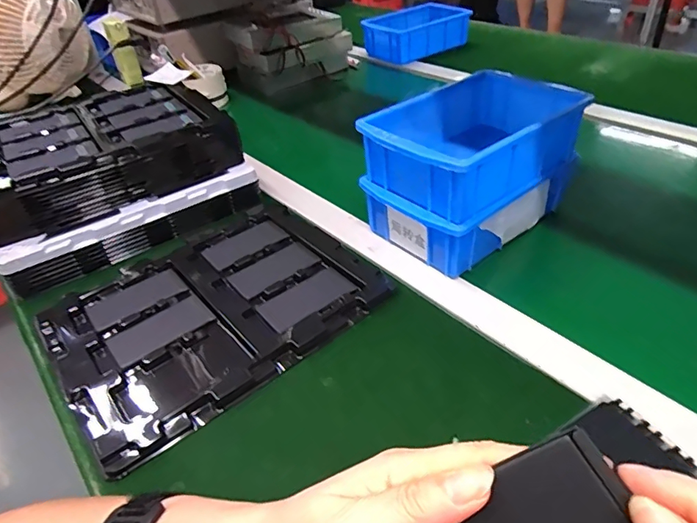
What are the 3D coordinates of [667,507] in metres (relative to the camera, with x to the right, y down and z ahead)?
(0.098, 0.075, 0.149)

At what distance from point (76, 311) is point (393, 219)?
0.319 meters

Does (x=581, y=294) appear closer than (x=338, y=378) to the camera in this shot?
No

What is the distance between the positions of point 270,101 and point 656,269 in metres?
0.715

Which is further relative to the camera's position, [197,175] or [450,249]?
[197,175]

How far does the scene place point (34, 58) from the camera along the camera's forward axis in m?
0.856

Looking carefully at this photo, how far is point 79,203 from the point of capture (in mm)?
511

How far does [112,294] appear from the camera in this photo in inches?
19.00

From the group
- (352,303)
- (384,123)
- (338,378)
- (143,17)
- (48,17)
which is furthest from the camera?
(143,17)

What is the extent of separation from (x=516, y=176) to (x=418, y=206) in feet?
0.312

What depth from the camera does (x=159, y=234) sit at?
548 mm

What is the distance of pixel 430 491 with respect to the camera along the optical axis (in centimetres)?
18.0

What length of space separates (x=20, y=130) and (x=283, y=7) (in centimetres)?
63.8

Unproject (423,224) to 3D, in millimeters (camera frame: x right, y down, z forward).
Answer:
(70, -35, 455)

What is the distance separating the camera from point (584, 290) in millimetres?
560

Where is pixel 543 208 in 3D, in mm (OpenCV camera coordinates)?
(208, -56, 519)

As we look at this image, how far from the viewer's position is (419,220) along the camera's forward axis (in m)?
0.457

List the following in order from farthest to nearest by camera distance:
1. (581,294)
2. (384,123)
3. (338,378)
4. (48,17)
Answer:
(48,17), (581,294), (384,123), (338,378)

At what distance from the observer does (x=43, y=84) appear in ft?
2.883

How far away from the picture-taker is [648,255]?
1.743ft

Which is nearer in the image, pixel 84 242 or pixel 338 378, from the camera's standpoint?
pixel 338 378

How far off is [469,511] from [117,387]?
318 mm

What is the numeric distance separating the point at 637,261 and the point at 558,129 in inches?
7.30
